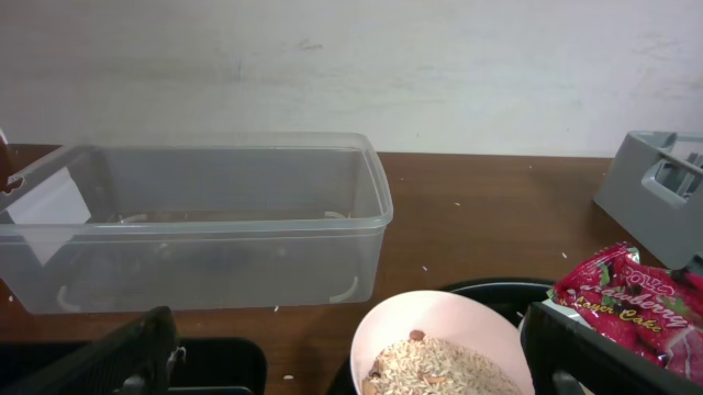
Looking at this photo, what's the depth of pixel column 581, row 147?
639 millimetres
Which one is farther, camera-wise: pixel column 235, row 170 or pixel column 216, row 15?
pixel column 216, row 15
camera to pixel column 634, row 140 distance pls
442 millimetres
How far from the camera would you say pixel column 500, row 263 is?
379 millimetres
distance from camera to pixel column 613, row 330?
185 millimetres
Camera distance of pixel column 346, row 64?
554 millimetres
